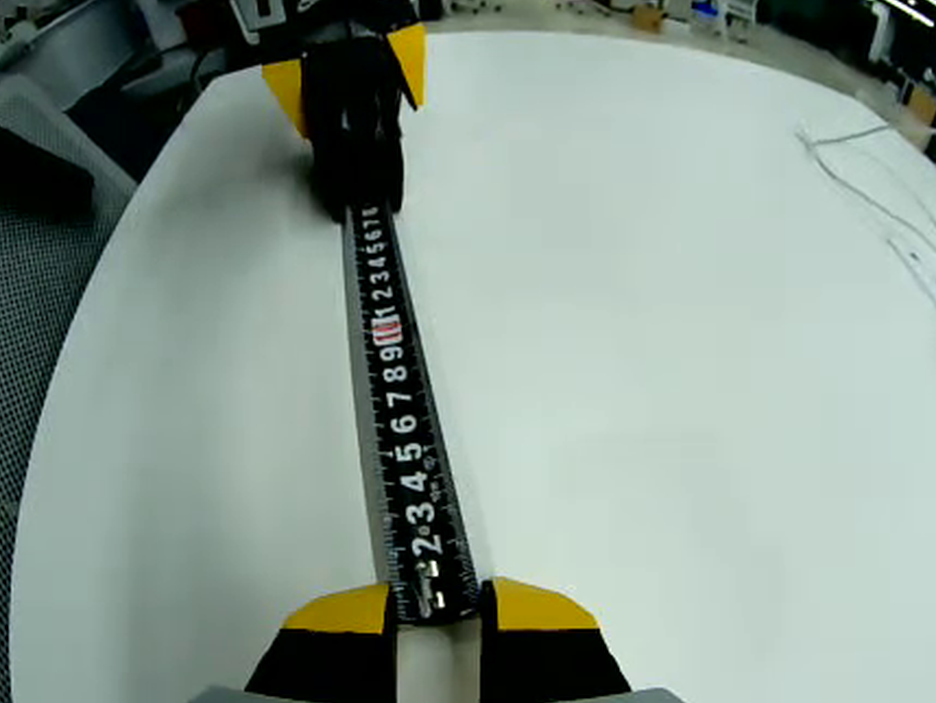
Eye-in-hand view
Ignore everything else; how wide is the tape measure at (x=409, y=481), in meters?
About 0.026 meters.
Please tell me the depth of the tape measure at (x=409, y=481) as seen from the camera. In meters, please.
About 0.135 meters.
